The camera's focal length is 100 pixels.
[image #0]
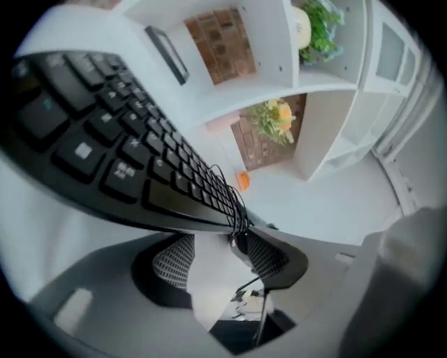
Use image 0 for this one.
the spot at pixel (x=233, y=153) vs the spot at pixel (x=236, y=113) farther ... The spot at pixel (x=233, y=153).
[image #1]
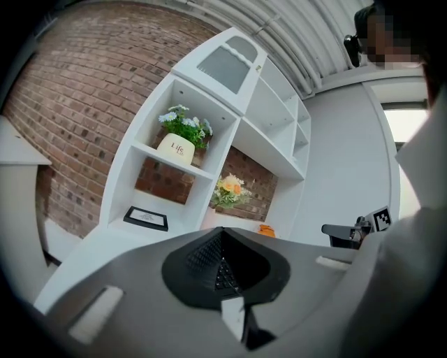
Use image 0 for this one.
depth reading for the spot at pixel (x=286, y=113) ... 24.7 centimetres.
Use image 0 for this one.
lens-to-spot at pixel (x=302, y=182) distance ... 69.9 centimetres.
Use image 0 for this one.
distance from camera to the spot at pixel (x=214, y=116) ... 20.9 centimetres.
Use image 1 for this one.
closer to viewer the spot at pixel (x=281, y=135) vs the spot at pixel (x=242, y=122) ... The spot at pixel (x=242, y=122).
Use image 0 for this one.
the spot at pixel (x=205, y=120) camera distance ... 21.3 centimetres.
